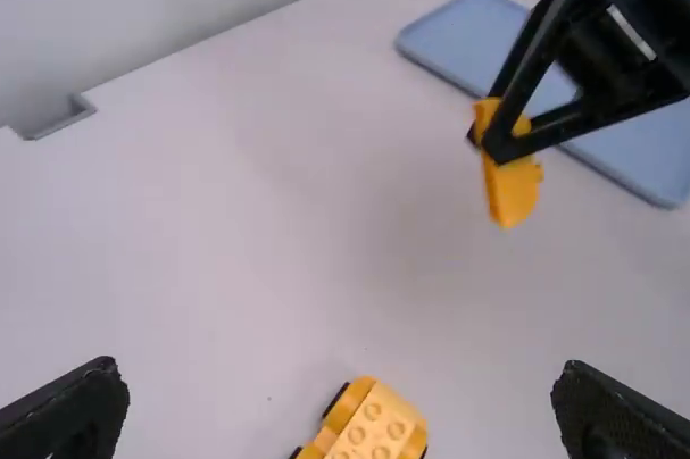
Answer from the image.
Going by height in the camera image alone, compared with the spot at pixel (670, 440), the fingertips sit higher.
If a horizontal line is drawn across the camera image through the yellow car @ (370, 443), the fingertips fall above it.
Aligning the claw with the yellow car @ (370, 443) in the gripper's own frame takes 0.018m to the right and 0.140m down.
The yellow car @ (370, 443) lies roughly 0.168m from the fingertips.
